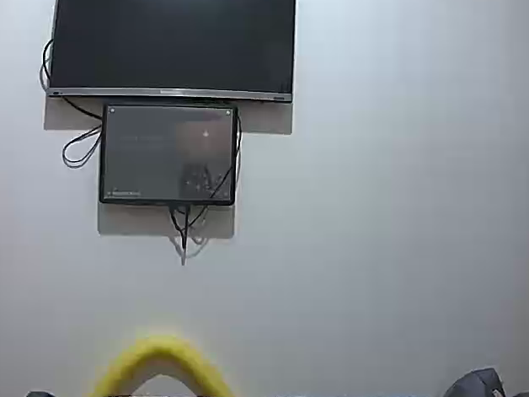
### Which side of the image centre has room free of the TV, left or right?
Right.

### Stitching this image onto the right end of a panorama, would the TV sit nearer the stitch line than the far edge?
Yes.

